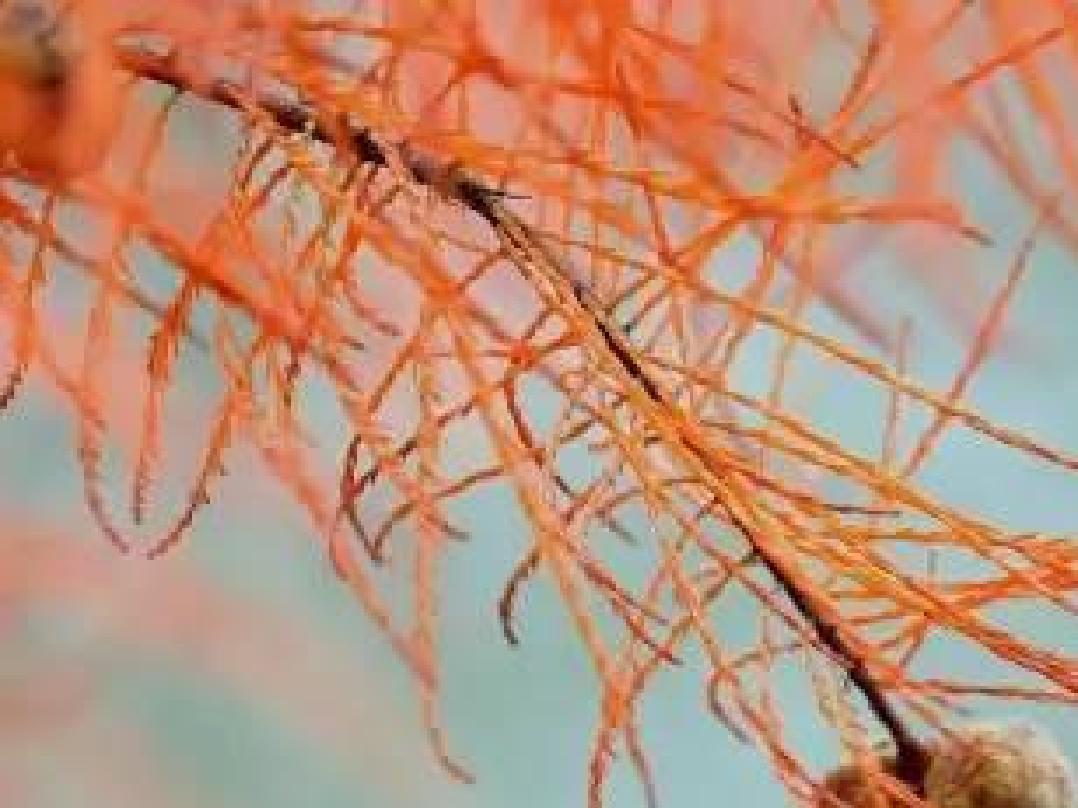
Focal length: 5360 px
- Estimate how far from the lens the hanging cone pair is.
A) 91.9 centimetres
B) 42.6 centimetres
- A
- Depth estimate for the thin twig seen at (x=544, y=278), please.
A) 86.3 centimetres
B) 43.5 centimetres
C) 170.9 centimetres
D) 22.0 centimetres
- A
- Distance between the hanging cone pair seen at (x=957, y=788) and the thin twig seen at (x=544, y=278) please
A) 57.7 centimetres
B) 12.0 centimetres
C) 5.5 centimetres
D) 26.3 centimetres
- B
- Tell me how far into the scene the spot at pixel (x=390, y=148) sits, measured from the camera.
A) 86.4 centimetres
B) 55.8 centimetres
- A
